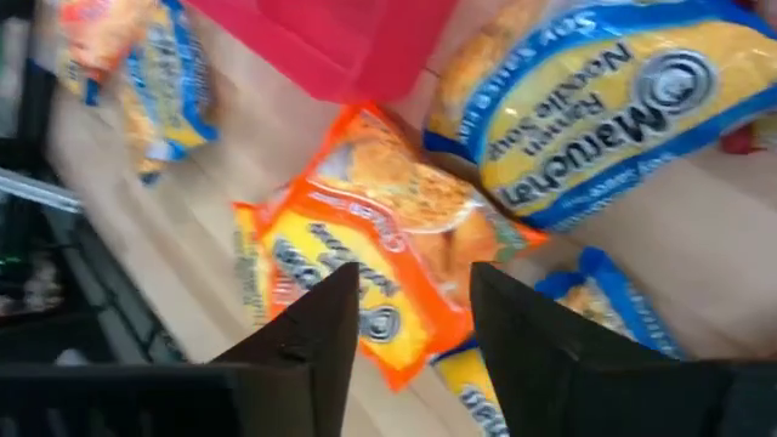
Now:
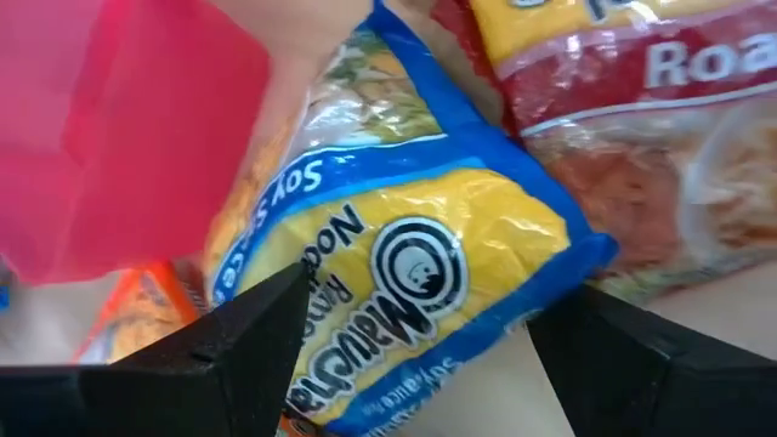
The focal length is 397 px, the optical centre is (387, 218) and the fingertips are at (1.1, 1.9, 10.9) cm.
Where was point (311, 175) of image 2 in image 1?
[585, 22]
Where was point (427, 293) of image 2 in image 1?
[677, 101]
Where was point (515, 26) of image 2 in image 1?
out of view
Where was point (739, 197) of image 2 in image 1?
out of view
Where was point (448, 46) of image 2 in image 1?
out of view
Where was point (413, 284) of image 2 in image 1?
[665, 96]
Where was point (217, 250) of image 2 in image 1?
[464, 84]
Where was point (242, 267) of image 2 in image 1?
[501, 93]
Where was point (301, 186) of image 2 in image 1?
[575, 29]
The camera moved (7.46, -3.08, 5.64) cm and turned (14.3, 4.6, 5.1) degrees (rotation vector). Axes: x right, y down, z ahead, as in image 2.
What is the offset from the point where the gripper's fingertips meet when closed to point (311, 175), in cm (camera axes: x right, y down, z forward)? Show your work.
Same point in image 1: (585, 22)
Lens distortion: small
With the camera's turn undone = (585, 22) rotated by (-14.3, -4.6, -5.1) degrees = (520, 125)
Disparity in x = 520 - 311 = 209 px
Pixels from centre = 520 - 387 = 133 px
Depth = (focal length * move right - pixels from centre * move ahead) / disparity = (397 * 7.46 - 133 * 5.64) / 209 = (2961.62 - 750.12) / 209 = 2211.5 / 209 = 10.6 cm
Right of the camera = (x - centre x) * depth / focal length = (311 - 387) * 10.6 / 397 = -2.0 cm
Down from the camera = (y - centre y) * depth / focal length = (175 - 218) * 10.6 / 397 = -1.1 cm
Offset = (right, down, depth) - fingertips = (-2.0, -1.1, 10.6) - (1.1, 1.9, 10.9) = (-3.1, -3.0, -0.3) cm
Between the fingers? no
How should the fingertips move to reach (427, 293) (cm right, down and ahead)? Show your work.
Same point in image 1: (677, 101)
Lens distortion: small
With the camera's turn undone = (677, 101) rotated by (-14.3, -4.6, -5.1) degrees = (613, 185)
Disparity in x = 613 - 427 = 186 px
Pixels from centre = 613 - 387 = 226 px
Depth = (focal length * move right - pixels from centre * move ahead) / disparity = (397 * 7.46 - 226 * 5.64) / 186 = (2961.62 - 1274.64) / 186 = 1686.98 / 186 = 9.1 cm
Right of the camera = (x - centre x) * depth / focal length = (427 - 387) * 9.1 / 397 = 0.9 cm
Down from the camera = (y - centre y) * depth / focal length = (293 - 218) * 9.1 / 397 = 1.7 cm
Offset = (right, down, depth) - fingertips = (0.9, 1.7, 9.1) - (1.1, 1.9, 10.9) = (-0.2, -0.2, -1.8) cm
Between the fingers? yes
